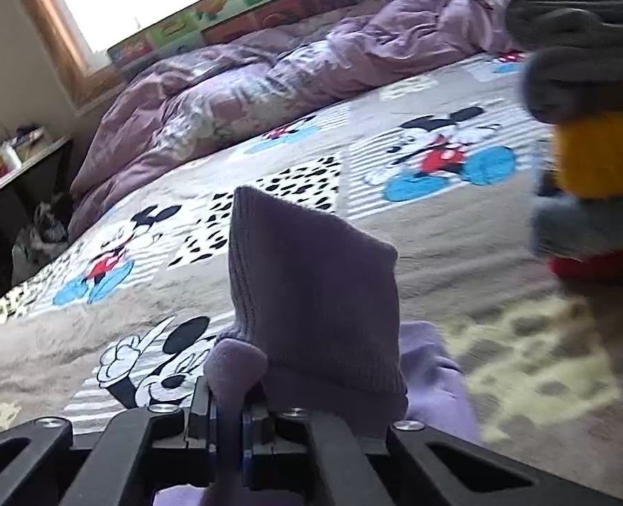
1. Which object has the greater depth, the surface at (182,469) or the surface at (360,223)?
The more distant is the surface at (360,223).
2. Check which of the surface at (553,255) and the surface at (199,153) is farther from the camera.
The surface at (199,153) is deeper.
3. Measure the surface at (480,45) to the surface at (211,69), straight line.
Estimated: 777mm.
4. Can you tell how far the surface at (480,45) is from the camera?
I'd say 1184mm.
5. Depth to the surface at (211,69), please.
Around 1472mm.
